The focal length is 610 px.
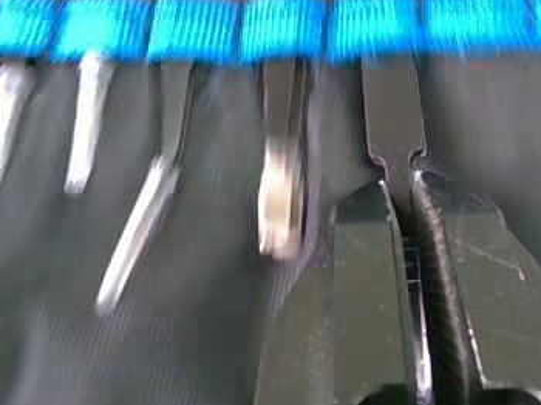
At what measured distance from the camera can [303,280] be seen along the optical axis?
7.4 cm

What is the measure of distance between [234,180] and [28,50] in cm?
5.1

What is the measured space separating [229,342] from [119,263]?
0.078 ft

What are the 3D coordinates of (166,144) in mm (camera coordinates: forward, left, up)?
(116, 19, 11)

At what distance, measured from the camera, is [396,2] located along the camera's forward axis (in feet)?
0.375

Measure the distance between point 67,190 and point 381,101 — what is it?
6.0 cm

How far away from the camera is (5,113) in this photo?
0.411 feet

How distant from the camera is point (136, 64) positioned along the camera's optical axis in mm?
126

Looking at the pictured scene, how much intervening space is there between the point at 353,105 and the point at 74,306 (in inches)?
2.38

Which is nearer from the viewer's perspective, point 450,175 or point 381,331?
point 381,331

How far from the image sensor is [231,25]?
0.395 feet

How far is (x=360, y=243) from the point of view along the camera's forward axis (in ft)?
0.242

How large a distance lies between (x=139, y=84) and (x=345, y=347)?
0.259 ft

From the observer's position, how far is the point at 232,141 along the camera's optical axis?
0.380 feet

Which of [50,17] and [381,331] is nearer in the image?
[381,331]

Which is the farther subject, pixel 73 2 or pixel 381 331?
pixel 73 2

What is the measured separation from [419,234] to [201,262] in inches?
1.71

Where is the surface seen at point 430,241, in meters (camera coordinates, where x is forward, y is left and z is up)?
(0.076, -0.020, -0.005)

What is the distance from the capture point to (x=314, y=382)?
61mm

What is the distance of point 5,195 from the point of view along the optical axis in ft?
0.391

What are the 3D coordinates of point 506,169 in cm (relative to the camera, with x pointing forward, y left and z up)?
(10.7, -4.3, 0.6)
